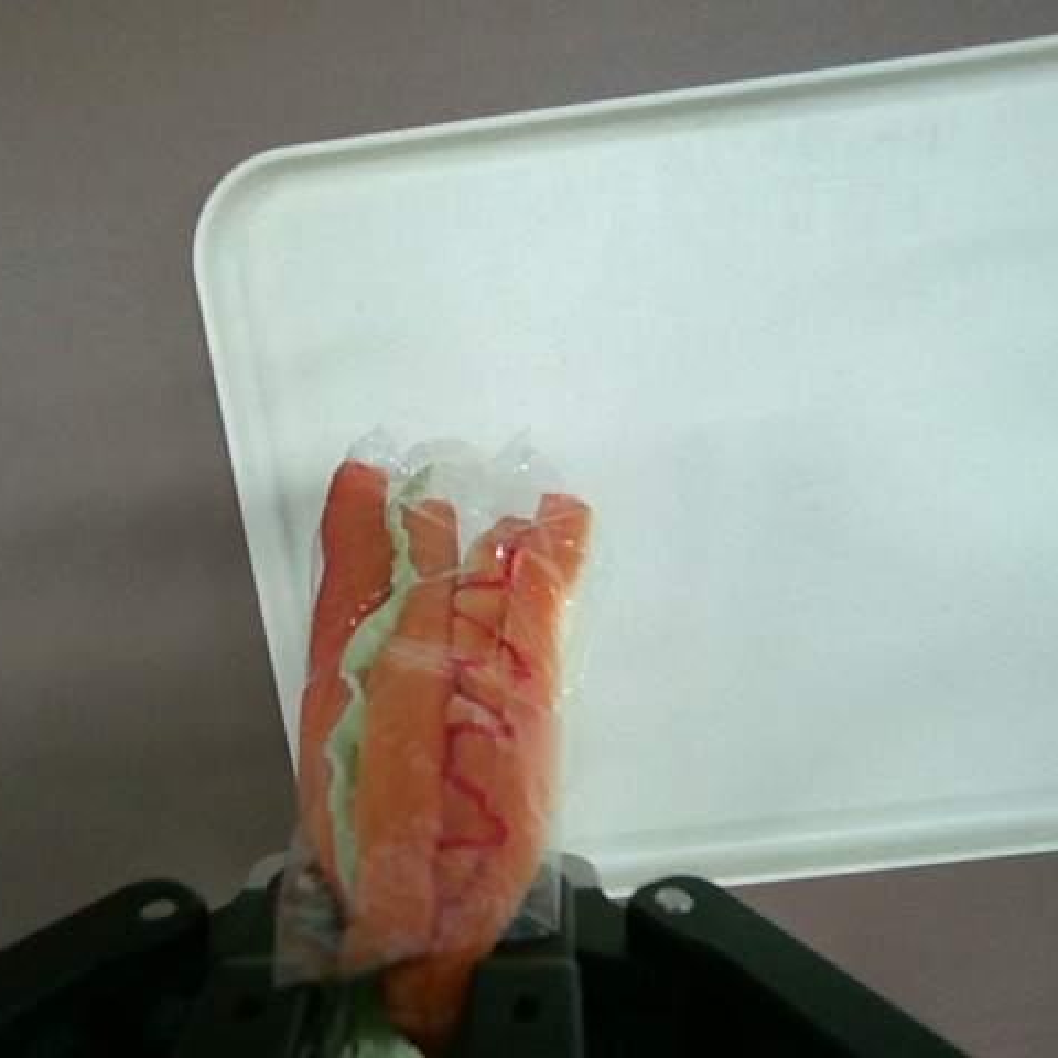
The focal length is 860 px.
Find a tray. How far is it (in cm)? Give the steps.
Location: (845, 331)
Edges: (692, 91), (777, 876)
Apparent span = √((777 − 692)² + (876 − 91)²) = 790 px
Actual span ≈ 27.4 cm
Depth = focal length × actual span ÷ apparent span = 860 × 27.4 ÷ 790 = 29.8 cm
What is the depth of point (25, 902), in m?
0.33
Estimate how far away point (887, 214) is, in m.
0.27
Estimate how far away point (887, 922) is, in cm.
32.6
